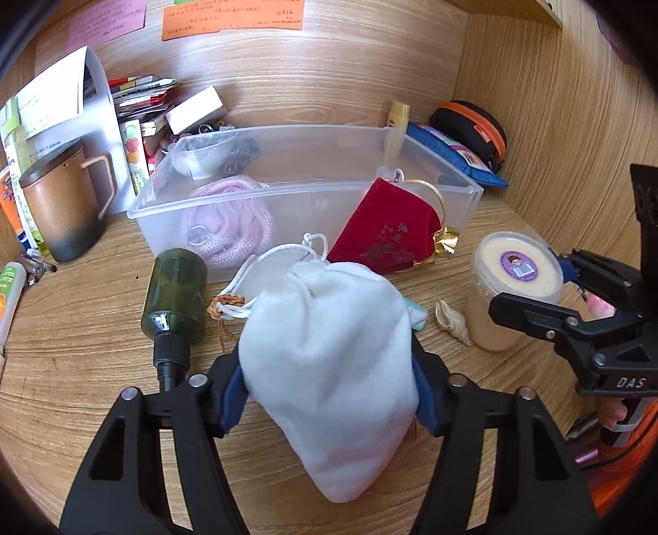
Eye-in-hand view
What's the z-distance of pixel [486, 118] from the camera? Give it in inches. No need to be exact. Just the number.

12

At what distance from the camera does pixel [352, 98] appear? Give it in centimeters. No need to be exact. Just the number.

36

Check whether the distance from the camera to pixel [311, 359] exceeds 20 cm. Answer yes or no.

No

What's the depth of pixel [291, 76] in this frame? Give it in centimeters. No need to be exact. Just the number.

31

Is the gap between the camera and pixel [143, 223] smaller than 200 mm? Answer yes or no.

Yes

